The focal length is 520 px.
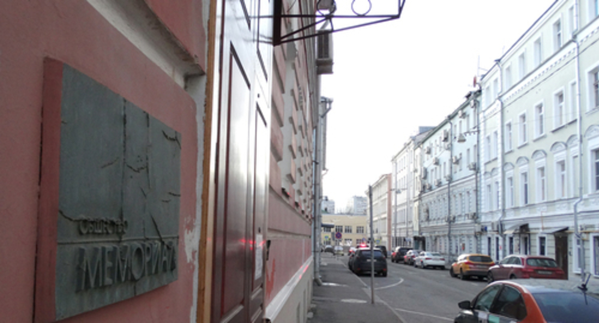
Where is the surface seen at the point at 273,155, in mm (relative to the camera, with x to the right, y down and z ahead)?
(-231, -54, 4656)

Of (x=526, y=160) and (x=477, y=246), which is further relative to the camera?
(x=477, y=246)

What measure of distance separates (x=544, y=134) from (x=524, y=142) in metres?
3.17

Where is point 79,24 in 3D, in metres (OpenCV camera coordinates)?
(-0.39, -0.24, 0.91)

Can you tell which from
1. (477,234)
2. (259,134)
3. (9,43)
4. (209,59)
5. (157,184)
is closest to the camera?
(9,43)

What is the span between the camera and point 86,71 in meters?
0.92

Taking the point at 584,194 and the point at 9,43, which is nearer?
the point at 9,43

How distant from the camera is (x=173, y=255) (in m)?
1.36

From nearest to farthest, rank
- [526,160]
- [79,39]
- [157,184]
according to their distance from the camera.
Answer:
[79,39] → [157,184] → [526,160]

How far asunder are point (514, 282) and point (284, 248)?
3.04m

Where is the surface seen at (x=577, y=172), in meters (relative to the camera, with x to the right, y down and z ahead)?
(13.14, 0.53, 24.50)

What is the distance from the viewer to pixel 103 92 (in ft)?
3.11

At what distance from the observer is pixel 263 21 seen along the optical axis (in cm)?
348

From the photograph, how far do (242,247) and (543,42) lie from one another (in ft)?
98.3

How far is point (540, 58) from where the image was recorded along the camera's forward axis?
29.0m

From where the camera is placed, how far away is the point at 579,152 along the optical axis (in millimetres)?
24312

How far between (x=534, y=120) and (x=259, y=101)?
97.2 ft

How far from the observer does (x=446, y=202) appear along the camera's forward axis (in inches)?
1992

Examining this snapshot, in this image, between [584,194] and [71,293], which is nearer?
[71,293]

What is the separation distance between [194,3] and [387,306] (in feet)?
44.9

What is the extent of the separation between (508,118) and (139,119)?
35513 millimetres

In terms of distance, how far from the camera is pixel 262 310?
3.50m

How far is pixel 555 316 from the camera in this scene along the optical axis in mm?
5391
